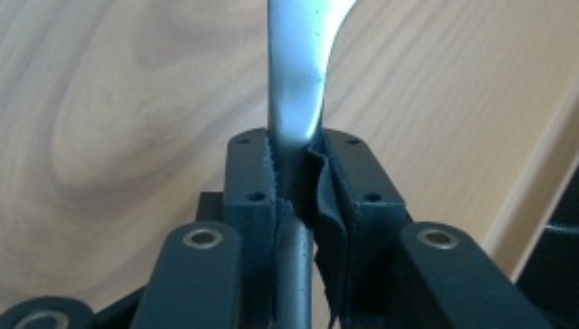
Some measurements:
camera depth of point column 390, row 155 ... 16.7 centimetres.
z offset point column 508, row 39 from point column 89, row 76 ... 7.3 centimetres.
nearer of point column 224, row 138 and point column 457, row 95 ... Point column 224, row 138.
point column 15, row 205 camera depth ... 11.3 centimetres.
